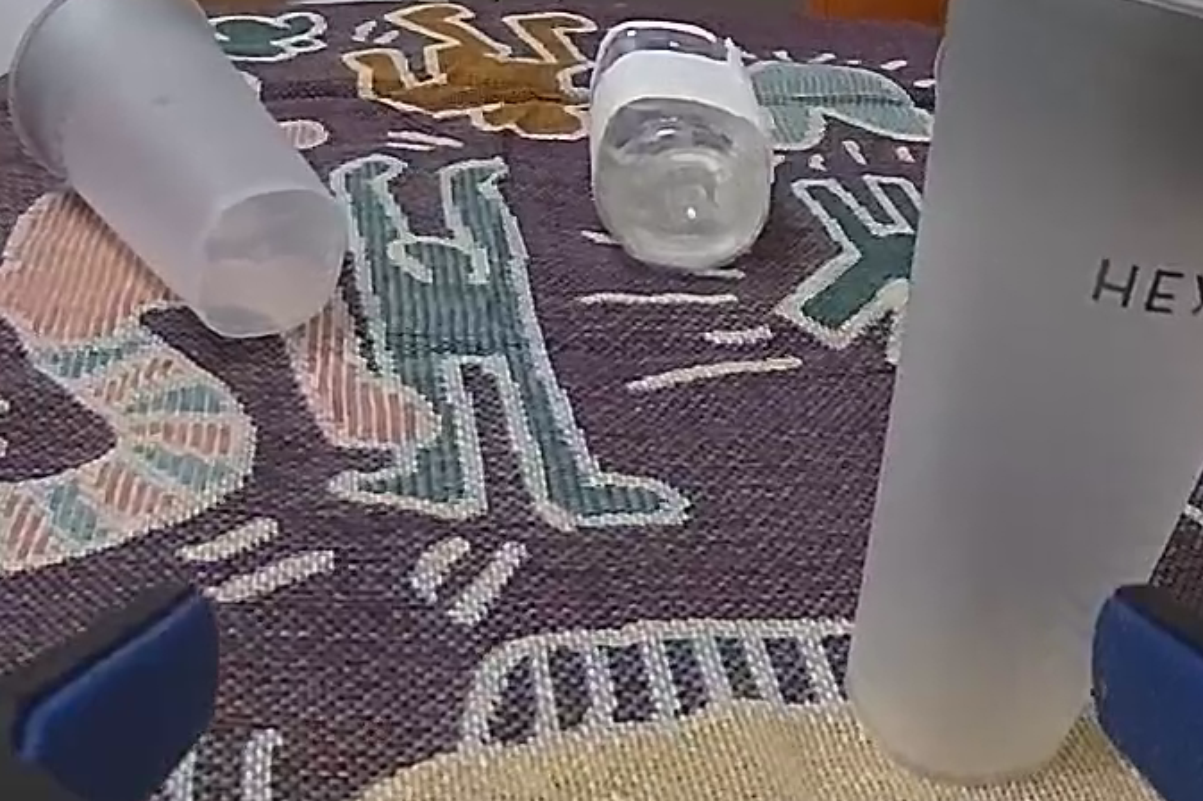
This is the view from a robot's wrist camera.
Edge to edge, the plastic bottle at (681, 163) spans 6.2 centimeters.
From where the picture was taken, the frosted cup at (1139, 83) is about 19.5 centimeters away.
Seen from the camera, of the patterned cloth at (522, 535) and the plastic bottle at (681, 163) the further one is the plastic bottle.
